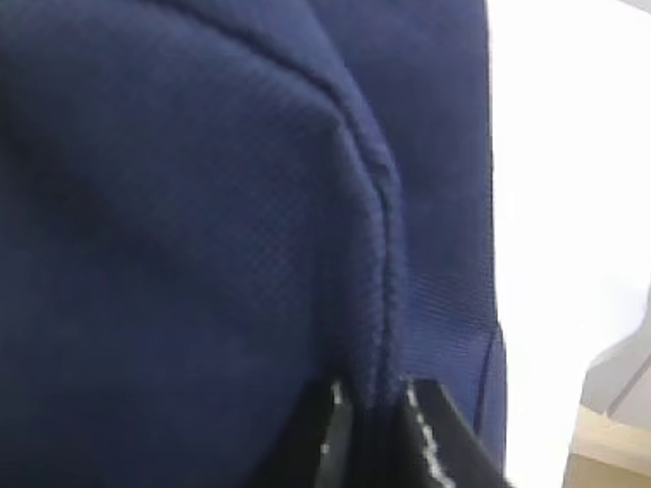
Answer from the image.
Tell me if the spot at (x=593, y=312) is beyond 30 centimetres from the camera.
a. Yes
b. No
a

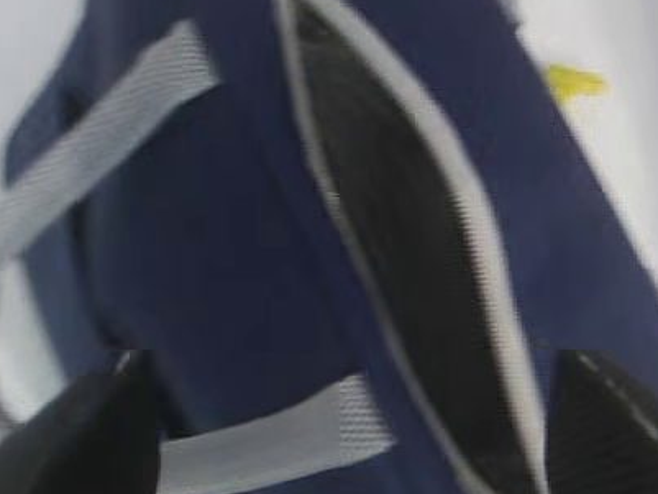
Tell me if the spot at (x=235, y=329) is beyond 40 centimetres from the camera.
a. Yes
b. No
b

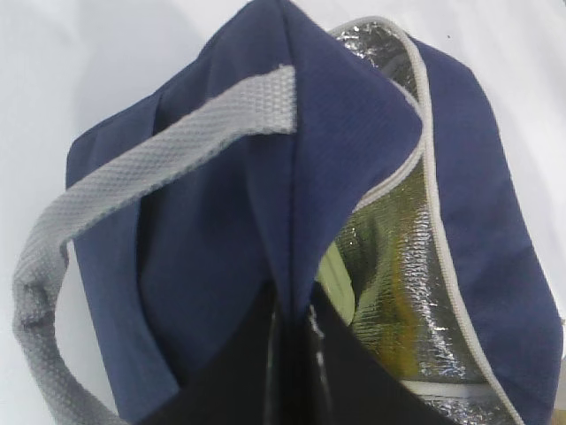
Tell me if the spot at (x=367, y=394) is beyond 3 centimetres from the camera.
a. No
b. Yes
b

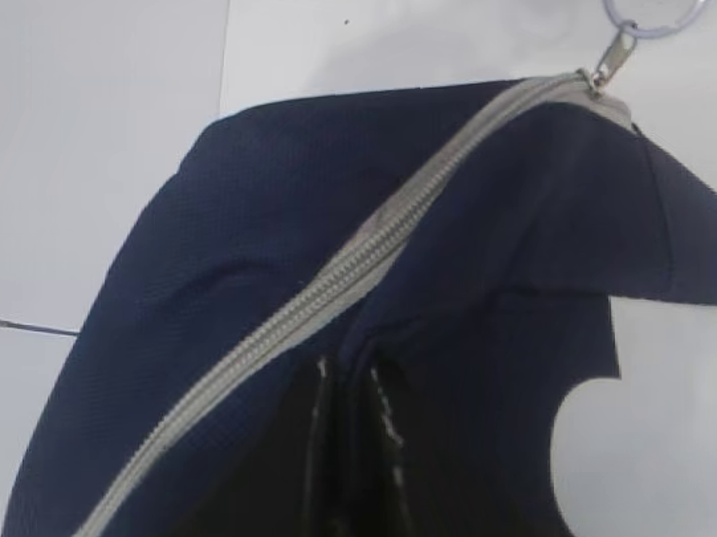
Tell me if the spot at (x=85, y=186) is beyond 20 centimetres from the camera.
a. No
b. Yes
b

